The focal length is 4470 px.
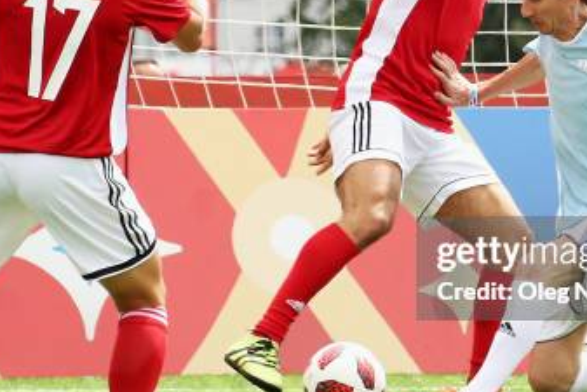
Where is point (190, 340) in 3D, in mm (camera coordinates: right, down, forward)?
(-476, 670, 20699)

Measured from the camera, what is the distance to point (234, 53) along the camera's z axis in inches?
910

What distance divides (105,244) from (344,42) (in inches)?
714

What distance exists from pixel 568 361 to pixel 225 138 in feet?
16.5

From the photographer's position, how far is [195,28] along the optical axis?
1327 cm

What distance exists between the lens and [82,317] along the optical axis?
810 inches

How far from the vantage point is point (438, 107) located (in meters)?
17.1

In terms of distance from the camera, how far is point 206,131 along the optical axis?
68.7 feet

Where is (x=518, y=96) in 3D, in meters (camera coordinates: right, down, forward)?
(1.23, -0.54, 24.36)

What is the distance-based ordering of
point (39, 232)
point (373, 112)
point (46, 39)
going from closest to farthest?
point (46, 39)
point (373, 112)
point (39, 232)

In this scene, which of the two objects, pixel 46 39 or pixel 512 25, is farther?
pixel 512 25

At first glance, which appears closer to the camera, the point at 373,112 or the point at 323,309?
the point at 373,112

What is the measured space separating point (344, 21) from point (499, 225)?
10.9 meters

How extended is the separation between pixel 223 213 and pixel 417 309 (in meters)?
1.02

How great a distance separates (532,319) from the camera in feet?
53.4

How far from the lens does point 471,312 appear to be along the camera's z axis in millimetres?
21112

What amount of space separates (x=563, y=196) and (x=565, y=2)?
76 centimetres

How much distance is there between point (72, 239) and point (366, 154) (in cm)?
367

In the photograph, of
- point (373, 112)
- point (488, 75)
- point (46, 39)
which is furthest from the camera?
point (488, 75)

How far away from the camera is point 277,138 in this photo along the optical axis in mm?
20952

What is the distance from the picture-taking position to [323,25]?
81.5 feet

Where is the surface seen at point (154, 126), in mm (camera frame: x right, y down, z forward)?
(-650, -325, 20846)

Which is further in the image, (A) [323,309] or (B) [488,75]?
(B) [488,75]
